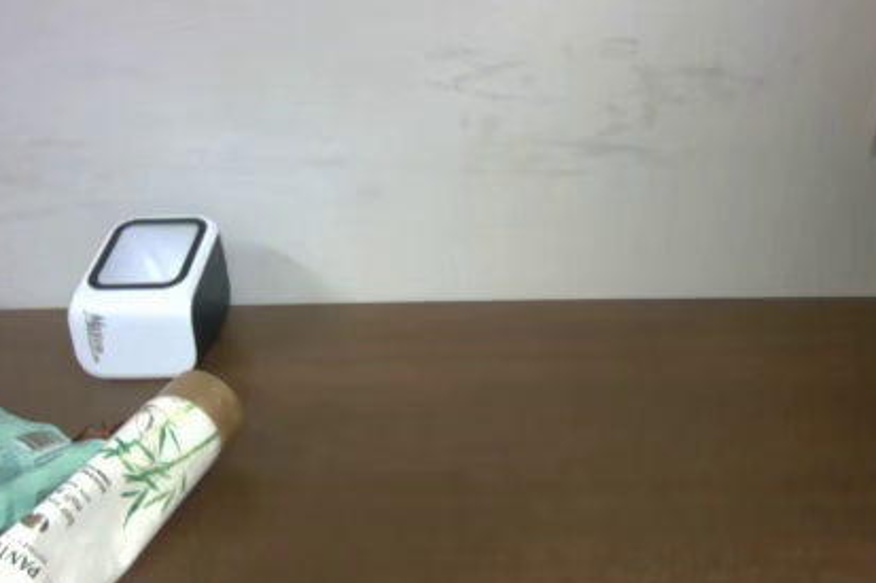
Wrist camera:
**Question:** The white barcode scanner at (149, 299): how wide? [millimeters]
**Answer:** Something like 122 millimeters.

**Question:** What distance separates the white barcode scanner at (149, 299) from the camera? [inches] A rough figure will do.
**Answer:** Depth: 19 inches.

